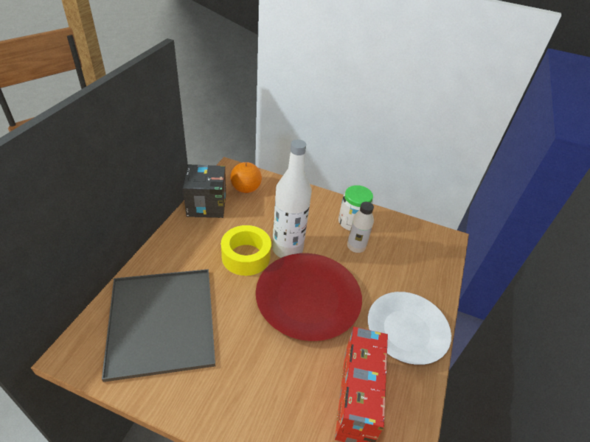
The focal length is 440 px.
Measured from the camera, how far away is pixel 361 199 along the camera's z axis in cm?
105.4

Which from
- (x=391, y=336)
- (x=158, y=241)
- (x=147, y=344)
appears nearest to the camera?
(x=147, y=344)

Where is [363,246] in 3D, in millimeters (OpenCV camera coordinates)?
(167, 61, 1052)

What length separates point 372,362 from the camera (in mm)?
753

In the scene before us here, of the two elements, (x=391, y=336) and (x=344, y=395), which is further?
(x=391, y=336)

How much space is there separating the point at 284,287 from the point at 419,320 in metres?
0.299

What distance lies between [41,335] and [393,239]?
86.8 cm

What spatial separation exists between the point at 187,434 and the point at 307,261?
438 millimetres

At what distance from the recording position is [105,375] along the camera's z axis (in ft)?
2.600

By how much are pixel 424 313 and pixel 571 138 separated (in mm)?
930

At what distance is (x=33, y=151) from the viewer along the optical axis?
2.684ft

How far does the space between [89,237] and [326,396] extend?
0.670 meters

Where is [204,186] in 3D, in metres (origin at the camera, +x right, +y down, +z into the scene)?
(-0.217, -0.082, 1.046)

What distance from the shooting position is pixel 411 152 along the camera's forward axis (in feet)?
4.387

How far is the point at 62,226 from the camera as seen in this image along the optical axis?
952 millimetres

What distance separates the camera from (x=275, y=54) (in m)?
1.299

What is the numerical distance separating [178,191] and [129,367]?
0.696 m

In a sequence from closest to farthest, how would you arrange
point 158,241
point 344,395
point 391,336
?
point 344,395 → point 391,336 → point 158,241

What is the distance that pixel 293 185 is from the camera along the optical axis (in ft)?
2.917

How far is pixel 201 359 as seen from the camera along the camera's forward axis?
829mm

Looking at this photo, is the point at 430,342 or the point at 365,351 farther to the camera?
the point at 430,342

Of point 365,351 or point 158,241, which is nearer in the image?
point 365,351

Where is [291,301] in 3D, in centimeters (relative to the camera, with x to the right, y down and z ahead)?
(-0.7, 17.4, 94.0)
